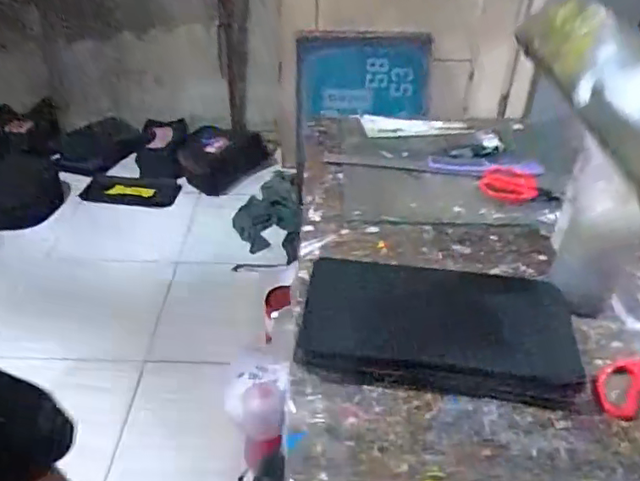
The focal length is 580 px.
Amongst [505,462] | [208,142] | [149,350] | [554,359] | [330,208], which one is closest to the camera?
[505,462]

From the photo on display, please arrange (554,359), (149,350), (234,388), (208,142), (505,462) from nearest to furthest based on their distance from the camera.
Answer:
(505,462)
(554,359)
(234,388)
(149,350)
(208,142)

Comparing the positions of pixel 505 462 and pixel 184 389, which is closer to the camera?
pixel 505 462

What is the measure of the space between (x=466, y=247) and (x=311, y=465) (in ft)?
1.37

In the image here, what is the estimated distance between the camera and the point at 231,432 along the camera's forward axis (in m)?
1.25

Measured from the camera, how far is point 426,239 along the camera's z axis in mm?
839

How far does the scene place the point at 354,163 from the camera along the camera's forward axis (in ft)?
3.32

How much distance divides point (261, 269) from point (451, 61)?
1034mm

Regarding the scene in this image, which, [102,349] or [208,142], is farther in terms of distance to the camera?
[208,142]

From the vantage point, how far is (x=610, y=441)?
0.57m

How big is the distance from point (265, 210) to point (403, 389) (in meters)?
1.58

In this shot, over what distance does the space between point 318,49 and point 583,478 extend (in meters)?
1.79

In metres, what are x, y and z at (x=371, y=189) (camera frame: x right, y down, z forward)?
(0.082, -0.082, 0.923)

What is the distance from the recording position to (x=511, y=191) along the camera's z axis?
3.007 ft

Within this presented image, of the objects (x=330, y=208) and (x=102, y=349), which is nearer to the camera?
(x=330, y=208)

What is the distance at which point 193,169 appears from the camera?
8.782 feet

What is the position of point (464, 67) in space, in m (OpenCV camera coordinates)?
(0.536, -0.642, 2.143)

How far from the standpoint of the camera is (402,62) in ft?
6.69

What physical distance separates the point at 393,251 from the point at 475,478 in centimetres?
35.5

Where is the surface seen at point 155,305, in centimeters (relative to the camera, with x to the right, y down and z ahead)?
(-57.2, 22.5, 200.7)

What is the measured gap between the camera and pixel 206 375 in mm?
1405

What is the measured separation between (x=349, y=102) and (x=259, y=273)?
726 millimetres

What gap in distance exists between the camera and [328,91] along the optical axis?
213.6cm
